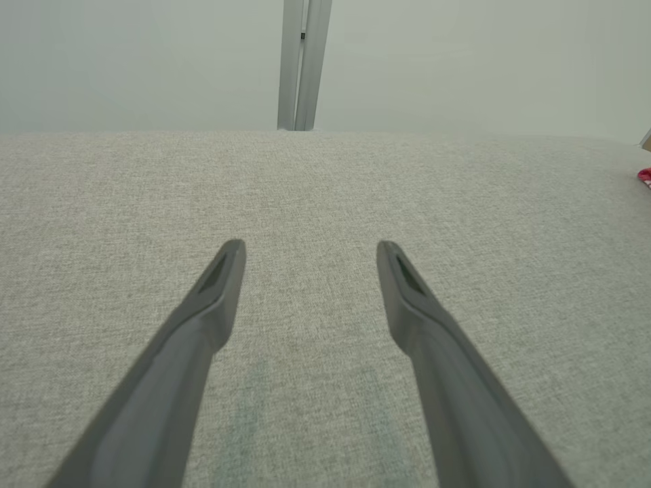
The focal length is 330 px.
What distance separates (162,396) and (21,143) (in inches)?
12.79

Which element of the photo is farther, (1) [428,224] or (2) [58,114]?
(2) [58,114]

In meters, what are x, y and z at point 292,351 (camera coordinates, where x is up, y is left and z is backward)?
(-0.048, 0.015, -0.149)

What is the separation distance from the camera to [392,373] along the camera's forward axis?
15.1cm

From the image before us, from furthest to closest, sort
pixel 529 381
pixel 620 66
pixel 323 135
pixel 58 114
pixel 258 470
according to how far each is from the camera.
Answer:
1. pixel 620 66
2. pixel 58 114
3. pixel 323 135
4. pixel 529 381
5. pixel 258 470

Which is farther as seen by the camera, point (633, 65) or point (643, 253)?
point (633, 65)

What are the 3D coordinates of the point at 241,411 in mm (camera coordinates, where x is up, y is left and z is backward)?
(-66, 33, -128)

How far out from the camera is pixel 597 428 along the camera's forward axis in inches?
5.93

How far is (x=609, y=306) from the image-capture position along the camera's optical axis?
0.674ft

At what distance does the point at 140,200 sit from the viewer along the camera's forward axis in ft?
0.684

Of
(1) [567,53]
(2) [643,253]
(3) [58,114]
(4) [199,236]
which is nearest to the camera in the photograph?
(4) [199,236]

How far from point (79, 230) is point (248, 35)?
0.473 m

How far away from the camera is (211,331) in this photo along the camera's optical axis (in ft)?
0.256

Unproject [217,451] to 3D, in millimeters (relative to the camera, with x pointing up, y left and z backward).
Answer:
(-75, 39, -118)

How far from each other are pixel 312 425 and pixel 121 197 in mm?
183

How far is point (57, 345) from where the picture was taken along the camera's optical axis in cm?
13.1

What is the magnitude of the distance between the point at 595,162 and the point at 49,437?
0.533 metres

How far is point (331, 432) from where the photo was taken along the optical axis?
0.423ft

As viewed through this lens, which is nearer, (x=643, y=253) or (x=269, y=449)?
(x=269, y=449)

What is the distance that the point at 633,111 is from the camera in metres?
0.853

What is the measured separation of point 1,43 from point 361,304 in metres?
0.646

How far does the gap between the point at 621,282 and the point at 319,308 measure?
20.6cm

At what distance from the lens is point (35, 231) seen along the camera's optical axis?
17.5 centimetres
